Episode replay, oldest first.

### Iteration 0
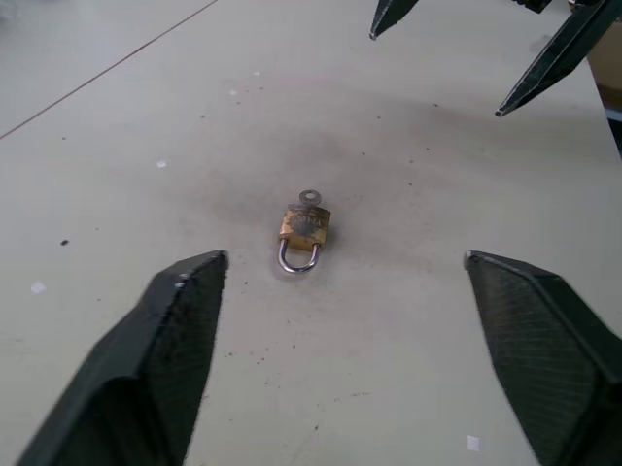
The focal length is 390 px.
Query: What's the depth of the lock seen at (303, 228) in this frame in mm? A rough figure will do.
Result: around 191mm
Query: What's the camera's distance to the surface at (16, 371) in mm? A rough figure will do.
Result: around 143mm
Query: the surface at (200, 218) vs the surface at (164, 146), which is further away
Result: the surface at (164, 146)
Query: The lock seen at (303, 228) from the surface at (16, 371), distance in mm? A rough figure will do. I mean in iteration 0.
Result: around 130mm
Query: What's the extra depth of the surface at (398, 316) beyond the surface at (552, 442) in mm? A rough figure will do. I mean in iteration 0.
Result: around 105mm

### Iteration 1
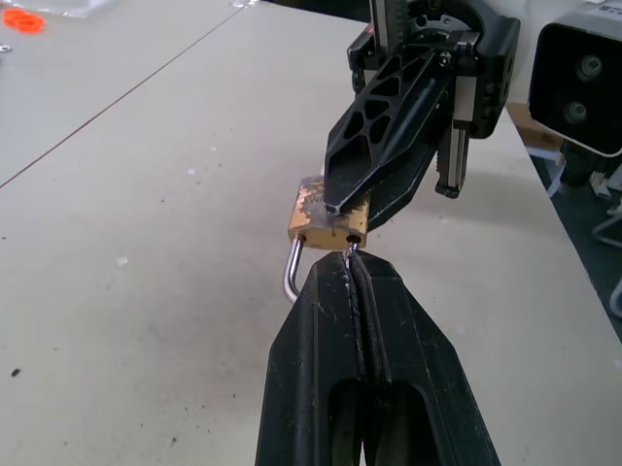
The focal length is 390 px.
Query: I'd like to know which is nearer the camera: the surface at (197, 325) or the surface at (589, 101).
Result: the surface at (589, 101)
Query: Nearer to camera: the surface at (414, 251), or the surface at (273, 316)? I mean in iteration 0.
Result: the surface at (273, 316)
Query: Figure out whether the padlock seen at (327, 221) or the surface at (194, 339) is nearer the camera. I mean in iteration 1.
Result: the padlock seen at (327, 221)
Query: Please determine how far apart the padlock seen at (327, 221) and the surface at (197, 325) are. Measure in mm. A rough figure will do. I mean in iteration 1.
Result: around 107mm
